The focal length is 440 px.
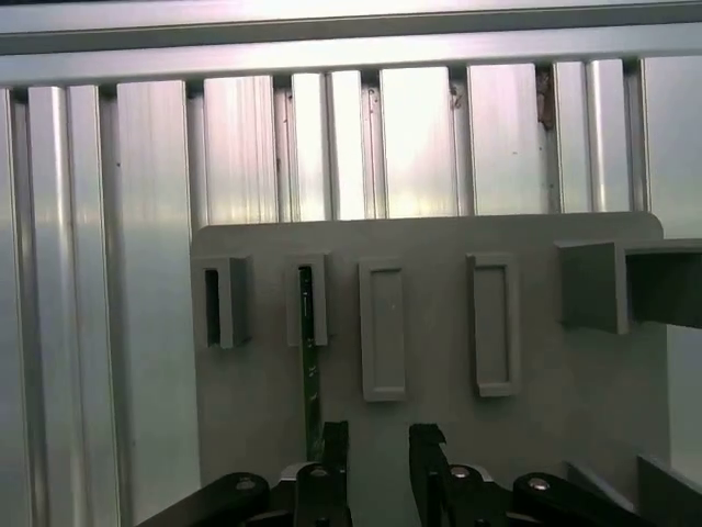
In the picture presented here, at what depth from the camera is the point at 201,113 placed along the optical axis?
199 millimetres

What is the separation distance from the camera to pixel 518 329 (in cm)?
17.9

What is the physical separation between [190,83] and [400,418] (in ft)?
0.585

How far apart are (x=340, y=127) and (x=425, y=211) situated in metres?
0.053

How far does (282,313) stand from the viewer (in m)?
0.188

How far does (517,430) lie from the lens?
188mm

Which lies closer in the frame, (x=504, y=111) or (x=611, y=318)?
(x=611, y=318)

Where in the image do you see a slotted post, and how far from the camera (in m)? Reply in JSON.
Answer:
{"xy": [295, 303], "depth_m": 0.170}

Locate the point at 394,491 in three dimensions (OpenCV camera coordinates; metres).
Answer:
(0.020, 0.097, 0.189)

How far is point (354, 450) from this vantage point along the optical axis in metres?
0.188

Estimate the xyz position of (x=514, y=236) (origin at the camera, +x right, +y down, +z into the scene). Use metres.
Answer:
(0.072, -0.014, 0.188)

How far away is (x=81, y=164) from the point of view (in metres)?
0.196

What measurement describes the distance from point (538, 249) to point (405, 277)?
0.059 meters

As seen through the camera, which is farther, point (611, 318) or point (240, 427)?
point (240, 427)

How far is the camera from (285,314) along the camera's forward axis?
188mm

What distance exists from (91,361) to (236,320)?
0.080m

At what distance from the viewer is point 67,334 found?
196 mm
